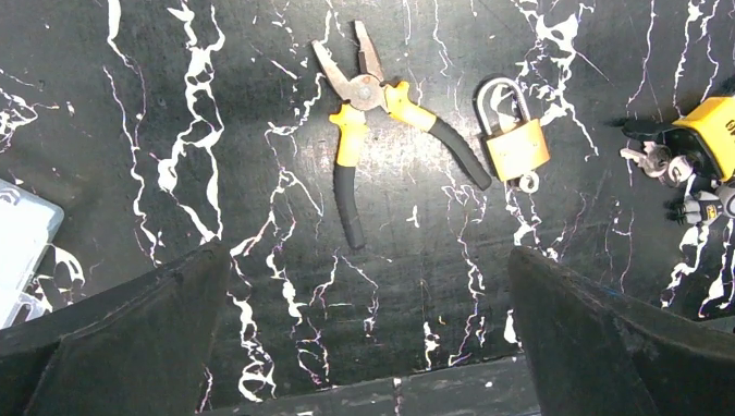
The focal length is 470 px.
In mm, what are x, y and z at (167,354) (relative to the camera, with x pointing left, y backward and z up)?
(46, -108, -33)

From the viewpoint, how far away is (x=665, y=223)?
35.0 centimetres

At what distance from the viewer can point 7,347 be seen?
6.7 cm

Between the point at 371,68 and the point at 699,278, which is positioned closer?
the point at 371,68

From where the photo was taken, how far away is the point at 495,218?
0.329 meters

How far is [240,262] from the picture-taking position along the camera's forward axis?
12.45 inches

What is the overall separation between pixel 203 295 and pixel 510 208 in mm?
247

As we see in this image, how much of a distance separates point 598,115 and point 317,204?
19.7cm

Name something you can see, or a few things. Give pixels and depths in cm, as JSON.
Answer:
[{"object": "black round key fob", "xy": [732, 199], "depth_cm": 32.8}, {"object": "yellow padlock", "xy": [723, 133], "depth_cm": 29.8}, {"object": "small brass padlock", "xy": [514, 145], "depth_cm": 30.1}]

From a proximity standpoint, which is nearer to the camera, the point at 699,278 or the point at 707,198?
the point at 707,198

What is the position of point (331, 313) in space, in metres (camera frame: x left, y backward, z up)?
(0.026, -0.340, -0.075)

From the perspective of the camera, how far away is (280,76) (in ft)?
0.909

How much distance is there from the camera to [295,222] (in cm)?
31.1

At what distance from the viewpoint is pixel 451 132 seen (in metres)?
0.297

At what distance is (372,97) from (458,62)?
0.196 feet

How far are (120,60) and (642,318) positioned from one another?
0.916ft

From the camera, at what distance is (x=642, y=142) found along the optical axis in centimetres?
32.3
